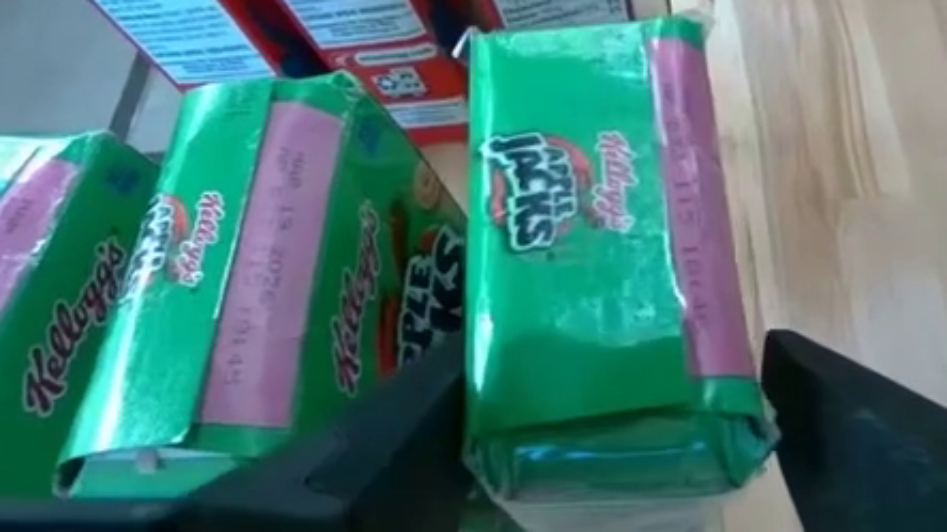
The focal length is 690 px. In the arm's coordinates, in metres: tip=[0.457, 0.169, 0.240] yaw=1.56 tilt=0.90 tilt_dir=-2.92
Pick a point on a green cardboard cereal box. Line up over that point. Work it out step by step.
Green cardboard cereal box: at (618, 430)
Going straight down, the gripper lands at: (632, 363)
Gap right in the image ≈ 0.002 m
Gap up in the image ≈ -0.016 m
Image right, in the arm's axes = (cos(yaw), sin(yaw)) = (cos(1.56), sin(1.56)) = (0.011, 1.000)
Image up, in the arm's axes = (-sin(yaw), cos(yaw)) = (-1.000, 0.011)
Move = gap right · image right + gap up · image up = 0.002 · (0.011, 1.000) + (-0.016) · (-1.000, 0.011) = (0.016, 0.002) m
Target = tip + move = (0.457, 0.169) + (0.016, 0.002) = (0.473, 0.171) m
Distance to move = √(0.016² + 0.002²) = 0.016 m
Lined up already (within 0.02 m)? 0.016 < 0.02, so yes
